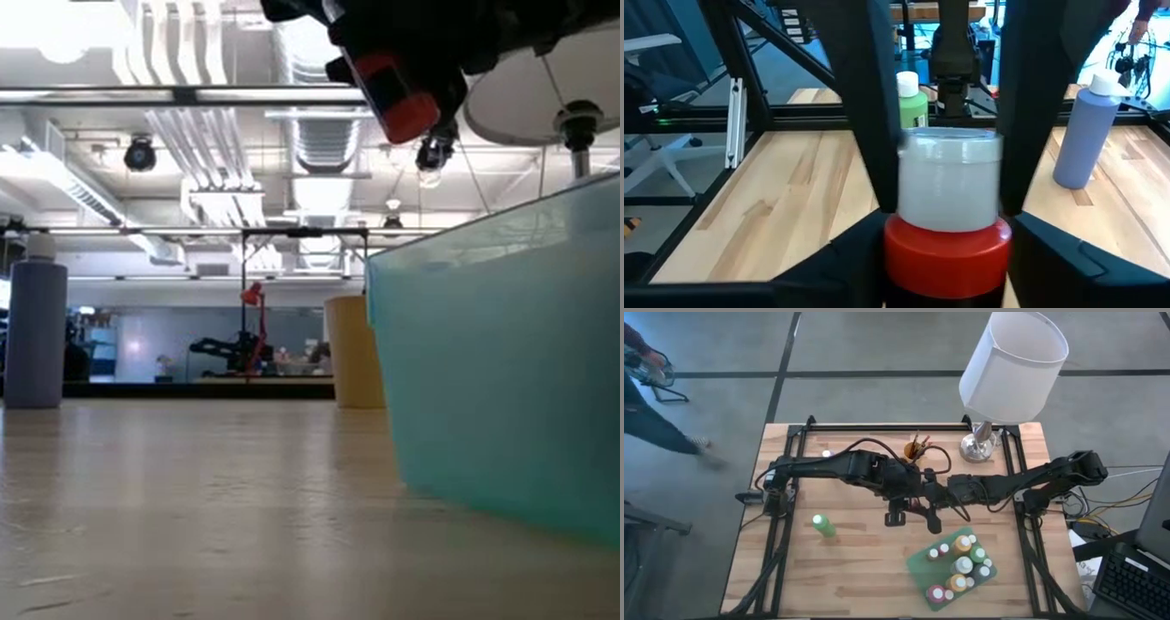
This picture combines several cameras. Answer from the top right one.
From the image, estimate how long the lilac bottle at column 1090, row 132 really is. approx. 6.4 in
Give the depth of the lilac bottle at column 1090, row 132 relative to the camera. approx. 15.1 in
